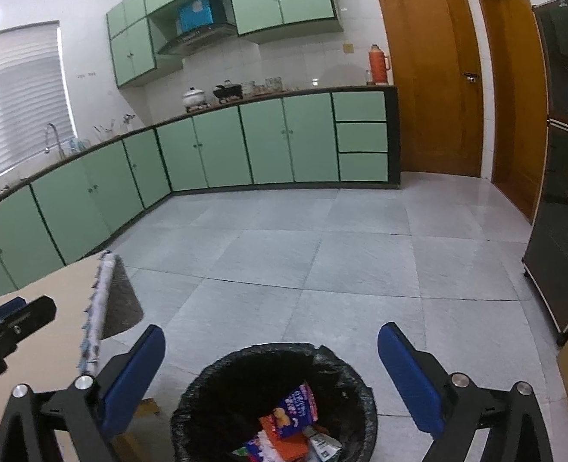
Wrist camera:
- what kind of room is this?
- it's a kitchen with a grey tiled floor.
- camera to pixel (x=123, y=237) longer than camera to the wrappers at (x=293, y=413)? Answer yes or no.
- Yes.
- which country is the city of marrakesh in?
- morocco
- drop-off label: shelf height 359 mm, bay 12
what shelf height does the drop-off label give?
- the label gives a shelf height of 359 mm.
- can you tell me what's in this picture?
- a robot gripper is over a black bin with some colorful wrappers in it, with green cabinets and a counter along the walls behind.
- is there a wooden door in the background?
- yes, there's a brown wooden door at the back.
